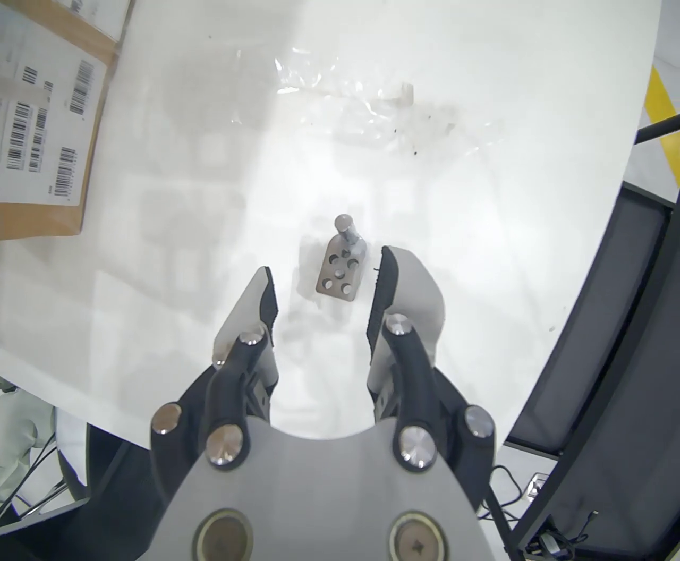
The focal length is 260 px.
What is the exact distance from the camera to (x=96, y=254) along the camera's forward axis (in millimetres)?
186

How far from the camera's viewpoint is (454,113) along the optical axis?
0.14 metres

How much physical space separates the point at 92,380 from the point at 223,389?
23.7cm

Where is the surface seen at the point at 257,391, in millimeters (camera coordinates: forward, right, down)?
(77, -23, 38)

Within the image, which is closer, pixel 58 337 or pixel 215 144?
pixel 215 144

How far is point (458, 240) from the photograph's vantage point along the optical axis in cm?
15.6

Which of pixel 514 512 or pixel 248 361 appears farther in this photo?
pixel 514 512

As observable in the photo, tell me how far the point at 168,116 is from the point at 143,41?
5.6 cm

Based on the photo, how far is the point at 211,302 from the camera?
18.2 cm

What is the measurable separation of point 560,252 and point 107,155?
316 mm

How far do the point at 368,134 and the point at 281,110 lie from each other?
0.185 feet

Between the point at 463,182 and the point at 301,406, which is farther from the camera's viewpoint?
the point at 301,406

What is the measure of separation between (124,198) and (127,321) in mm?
95

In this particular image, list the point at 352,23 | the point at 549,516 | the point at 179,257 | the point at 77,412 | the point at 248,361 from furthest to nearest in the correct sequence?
the point at 549,516 > the point at 77,412 > the point at 179,257 > the point at 352,23 > the point at 248,361

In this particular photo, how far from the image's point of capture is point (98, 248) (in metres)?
0.19

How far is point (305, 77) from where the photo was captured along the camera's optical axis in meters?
0.15

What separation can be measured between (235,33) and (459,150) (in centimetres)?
15.7

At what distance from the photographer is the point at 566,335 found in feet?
2.21

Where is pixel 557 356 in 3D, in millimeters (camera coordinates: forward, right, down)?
(685, 661, 258)

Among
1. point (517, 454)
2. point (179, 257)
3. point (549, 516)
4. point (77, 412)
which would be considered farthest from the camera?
point (517, 454)

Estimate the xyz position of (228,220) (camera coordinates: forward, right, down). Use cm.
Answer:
(17.0, -7.0, -3.2)

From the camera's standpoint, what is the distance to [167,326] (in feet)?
0.62

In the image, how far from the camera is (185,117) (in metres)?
0.16
